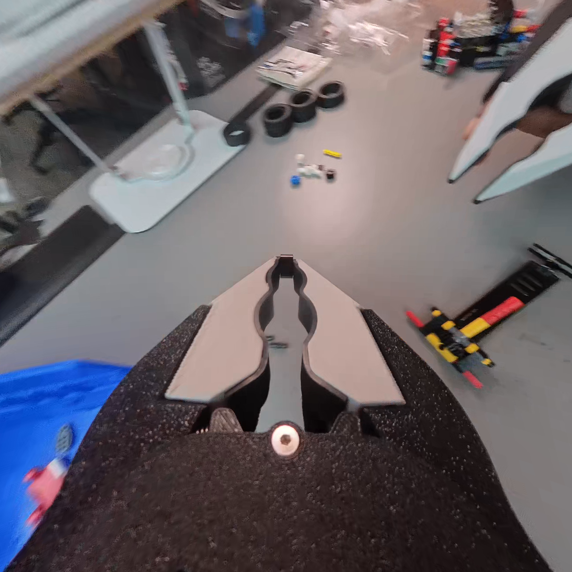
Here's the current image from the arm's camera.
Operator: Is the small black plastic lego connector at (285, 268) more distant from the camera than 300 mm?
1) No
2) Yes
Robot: 1) No
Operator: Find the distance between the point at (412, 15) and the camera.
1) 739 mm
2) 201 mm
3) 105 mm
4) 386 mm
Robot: 4) 386 mm
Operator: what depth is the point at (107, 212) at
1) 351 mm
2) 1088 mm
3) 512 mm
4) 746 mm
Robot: 1) 351 mm
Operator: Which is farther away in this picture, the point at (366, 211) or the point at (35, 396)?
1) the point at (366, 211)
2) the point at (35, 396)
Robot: 1) the point at (366, 211)
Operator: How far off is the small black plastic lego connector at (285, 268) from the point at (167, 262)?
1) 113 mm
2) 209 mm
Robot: 2) 209 mm
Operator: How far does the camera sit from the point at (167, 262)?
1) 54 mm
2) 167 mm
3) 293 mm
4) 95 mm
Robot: 3) 293 mm
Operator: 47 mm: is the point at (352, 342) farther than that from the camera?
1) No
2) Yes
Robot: 2) Yes
